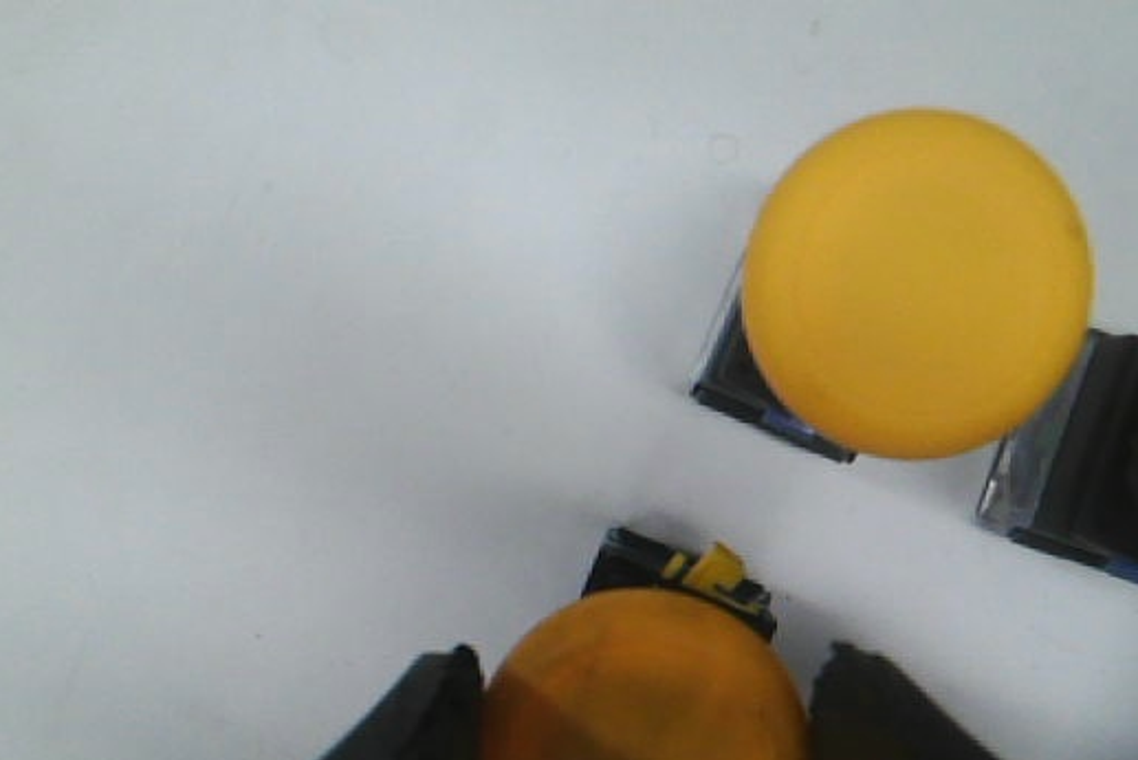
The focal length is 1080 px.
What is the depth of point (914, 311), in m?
0.119
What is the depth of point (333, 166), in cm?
19.0
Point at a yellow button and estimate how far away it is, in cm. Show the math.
Location: (918, 291)
Endpoints: (916, 111), (916, 457)
Size in the image = 457 - 111 = 346 px
Physical size: about 3.8 cm
Distance from the camera = focal length * physical size / size in the image = 1080 * 3.8 / 346 = 11.9 cm
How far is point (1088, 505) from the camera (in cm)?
16.0
